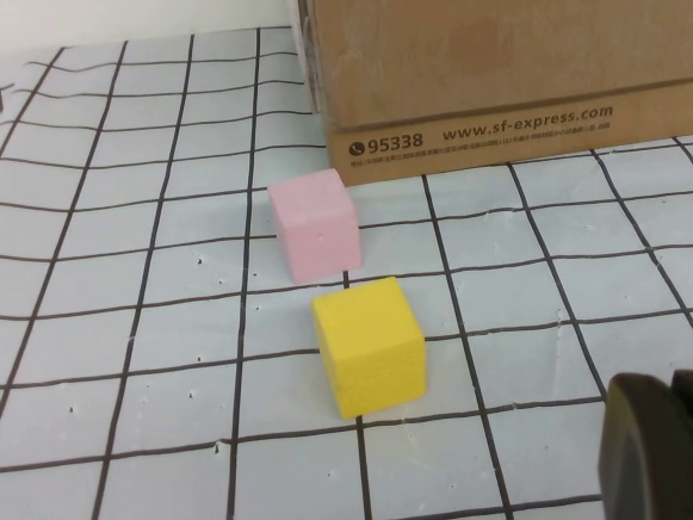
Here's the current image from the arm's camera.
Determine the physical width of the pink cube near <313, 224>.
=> 3.7 centimeters, roughly.
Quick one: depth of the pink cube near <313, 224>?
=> I'd say 32.3 centimeters.
